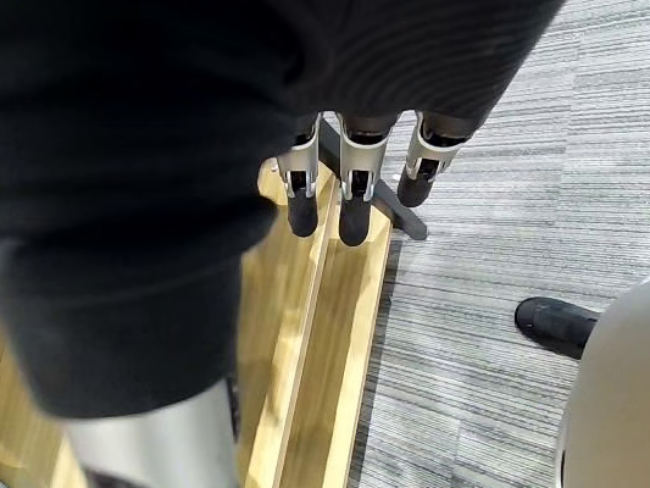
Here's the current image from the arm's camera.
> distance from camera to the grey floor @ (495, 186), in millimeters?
557 mm from the camera.
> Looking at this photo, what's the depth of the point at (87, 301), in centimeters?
I'd estimate 5.0 cm.
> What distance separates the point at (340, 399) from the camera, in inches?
That's 19.8 in.
